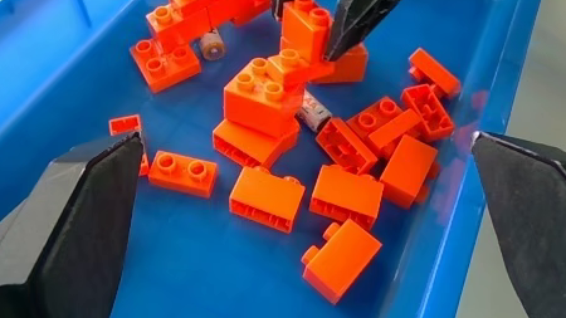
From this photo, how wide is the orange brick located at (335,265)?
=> 1.8 centimeters
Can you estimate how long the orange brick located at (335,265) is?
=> 3.1 centimeters
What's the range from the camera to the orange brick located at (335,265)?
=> 19.7 centimeters
